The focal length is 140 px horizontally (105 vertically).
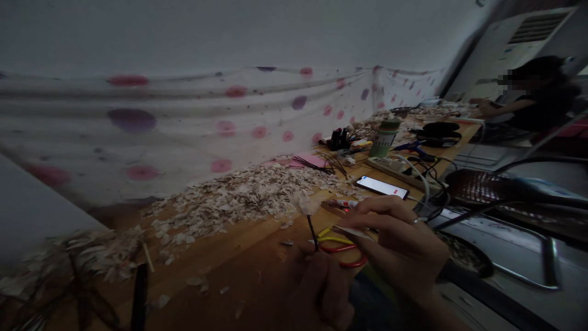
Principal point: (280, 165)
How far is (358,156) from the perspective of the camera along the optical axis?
77.1cm

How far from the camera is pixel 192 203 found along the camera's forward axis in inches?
20.62

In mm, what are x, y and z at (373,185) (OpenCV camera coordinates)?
(326, 92, 509)

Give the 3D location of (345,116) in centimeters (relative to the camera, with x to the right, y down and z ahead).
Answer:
(44.6, -45.0, 99.8)

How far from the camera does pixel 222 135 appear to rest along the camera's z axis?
0.560 meters

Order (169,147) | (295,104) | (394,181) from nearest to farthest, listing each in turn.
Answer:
(169,147) < (394,181) < (295,104)

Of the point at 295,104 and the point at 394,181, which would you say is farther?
the point at 295,104

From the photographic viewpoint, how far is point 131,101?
36.8 centimetres

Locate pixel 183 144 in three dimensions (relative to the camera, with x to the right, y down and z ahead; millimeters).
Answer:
(-335, -98, 498)

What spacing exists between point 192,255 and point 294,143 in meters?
0.714

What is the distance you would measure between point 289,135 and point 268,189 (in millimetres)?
422

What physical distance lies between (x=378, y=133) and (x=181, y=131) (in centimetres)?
80.8

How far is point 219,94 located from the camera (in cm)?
47.5

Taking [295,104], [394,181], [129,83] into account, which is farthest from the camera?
[295,104]

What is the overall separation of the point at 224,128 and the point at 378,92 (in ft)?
3.813

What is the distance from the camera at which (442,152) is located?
77.9 cm

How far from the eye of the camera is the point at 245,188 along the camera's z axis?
0.529 m

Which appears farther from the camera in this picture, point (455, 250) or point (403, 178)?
point (455, 250)

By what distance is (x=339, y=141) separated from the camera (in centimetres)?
80.4

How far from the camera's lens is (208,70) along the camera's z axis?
0.428 m

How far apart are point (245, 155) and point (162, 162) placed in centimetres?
30.4

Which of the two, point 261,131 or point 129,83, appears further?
point 261,131

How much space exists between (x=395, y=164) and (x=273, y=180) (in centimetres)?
49.0
